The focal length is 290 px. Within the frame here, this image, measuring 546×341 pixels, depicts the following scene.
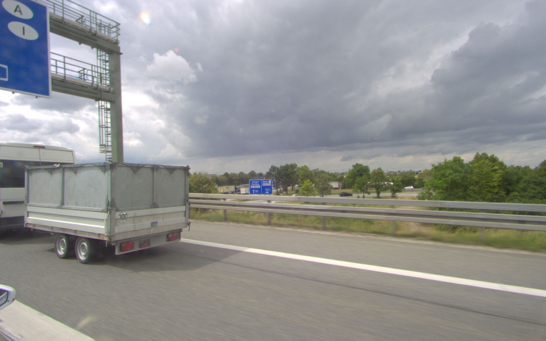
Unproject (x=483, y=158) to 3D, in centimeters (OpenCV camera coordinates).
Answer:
(3513, -197, 4855)

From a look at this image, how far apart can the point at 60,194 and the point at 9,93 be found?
1064 centimetres

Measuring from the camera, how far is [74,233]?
524 centimetres

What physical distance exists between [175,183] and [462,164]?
51.4 meters

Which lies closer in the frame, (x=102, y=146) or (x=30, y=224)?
(x=30, y=224)

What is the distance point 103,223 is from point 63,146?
4.28 metres

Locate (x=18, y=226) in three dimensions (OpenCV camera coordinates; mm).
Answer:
(-6026, 1259, 6704)

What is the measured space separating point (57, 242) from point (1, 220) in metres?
1.19

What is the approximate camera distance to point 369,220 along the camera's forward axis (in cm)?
791

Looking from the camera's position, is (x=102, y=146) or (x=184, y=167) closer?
(x=184, y=167)

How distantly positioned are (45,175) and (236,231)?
471 cm

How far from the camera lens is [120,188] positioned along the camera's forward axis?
15.0 feet

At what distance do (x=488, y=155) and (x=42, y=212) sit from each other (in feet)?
198

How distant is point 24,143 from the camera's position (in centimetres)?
617

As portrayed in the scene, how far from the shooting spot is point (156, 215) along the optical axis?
4.82 meters

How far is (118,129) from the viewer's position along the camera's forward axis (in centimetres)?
1706

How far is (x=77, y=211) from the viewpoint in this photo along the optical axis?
511cm

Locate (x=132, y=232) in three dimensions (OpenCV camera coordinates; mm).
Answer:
(-2181, 926, 4416)

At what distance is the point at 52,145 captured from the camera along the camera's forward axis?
7455 mm

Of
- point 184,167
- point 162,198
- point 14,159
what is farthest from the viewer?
point 14,159

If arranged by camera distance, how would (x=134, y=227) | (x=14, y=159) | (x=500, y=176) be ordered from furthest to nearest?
(x=500, y=176)
(x=14, y=159)
(x=134, y=227)

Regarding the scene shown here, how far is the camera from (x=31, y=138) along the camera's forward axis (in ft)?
20.9
